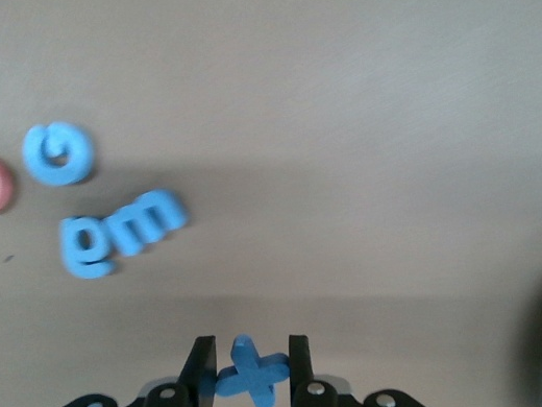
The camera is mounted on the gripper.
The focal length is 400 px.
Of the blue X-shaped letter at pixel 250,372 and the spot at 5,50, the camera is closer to the blue X-shaped letter at pixel 250,372.
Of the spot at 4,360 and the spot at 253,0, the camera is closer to the spot at 253,0.
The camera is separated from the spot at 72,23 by twenty centimetres.
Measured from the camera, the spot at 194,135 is twenty-one centimetres away.
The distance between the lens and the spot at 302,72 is twenty centimetres.
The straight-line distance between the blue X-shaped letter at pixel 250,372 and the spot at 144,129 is thirteen centimetres.
